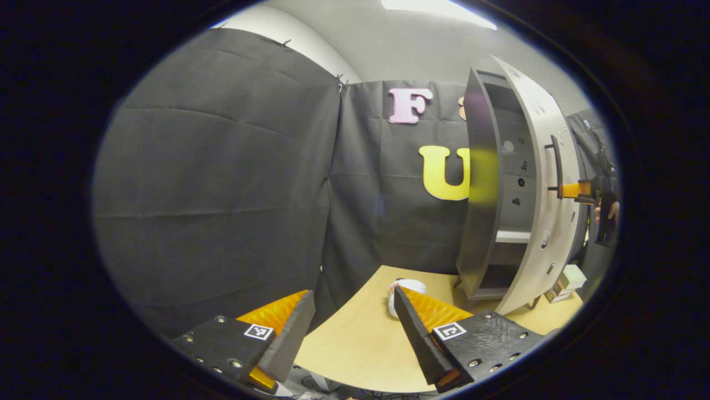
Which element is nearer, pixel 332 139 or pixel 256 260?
pixel 256 260

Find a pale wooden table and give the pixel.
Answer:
(355, 344)

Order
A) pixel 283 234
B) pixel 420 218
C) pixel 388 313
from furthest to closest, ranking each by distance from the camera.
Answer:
pixel 420 218, pixel 283 234, pixel 388 313

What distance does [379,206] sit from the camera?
3.181 feet

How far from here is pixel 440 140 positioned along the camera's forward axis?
2.875 feet

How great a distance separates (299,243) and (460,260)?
30.44 inches

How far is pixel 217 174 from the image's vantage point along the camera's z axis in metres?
0.471

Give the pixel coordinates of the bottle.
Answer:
(406, 284)

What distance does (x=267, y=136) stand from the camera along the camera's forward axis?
0.646 meters

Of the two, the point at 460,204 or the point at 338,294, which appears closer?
the point at 460,204

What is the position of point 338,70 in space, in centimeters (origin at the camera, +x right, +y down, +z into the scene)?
(-19.3, -185.1, 161.2)

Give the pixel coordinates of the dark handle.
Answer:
(559,171)

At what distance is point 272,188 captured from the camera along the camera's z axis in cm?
69.8

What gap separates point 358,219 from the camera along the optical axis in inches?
39.52

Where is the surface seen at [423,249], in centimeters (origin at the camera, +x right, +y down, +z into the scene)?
(38.1, 29.4, 89.2)

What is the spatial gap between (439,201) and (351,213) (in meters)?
0.494

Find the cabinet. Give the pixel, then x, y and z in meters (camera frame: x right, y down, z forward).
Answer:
(481, 189), at (0.451, -0.049, 0.508)

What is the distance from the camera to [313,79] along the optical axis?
82.7cm

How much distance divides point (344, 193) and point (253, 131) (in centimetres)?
62.0

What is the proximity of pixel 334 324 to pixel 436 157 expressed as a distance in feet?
3.215

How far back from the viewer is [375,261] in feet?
3.277
